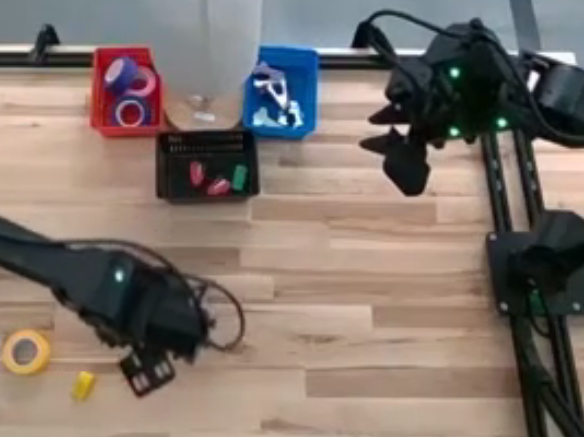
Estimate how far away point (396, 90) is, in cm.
78.2
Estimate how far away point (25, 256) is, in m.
0.670
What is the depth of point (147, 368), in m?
0.832
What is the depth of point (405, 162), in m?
0.791
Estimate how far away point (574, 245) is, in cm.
87.7
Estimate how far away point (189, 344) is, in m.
0.737
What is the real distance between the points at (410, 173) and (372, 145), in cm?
9.3
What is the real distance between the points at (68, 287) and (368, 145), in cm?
42.4
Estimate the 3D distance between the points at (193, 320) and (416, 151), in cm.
32.2
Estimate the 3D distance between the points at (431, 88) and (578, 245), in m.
0.291
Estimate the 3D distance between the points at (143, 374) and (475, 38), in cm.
52.9
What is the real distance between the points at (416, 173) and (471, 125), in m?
0.080
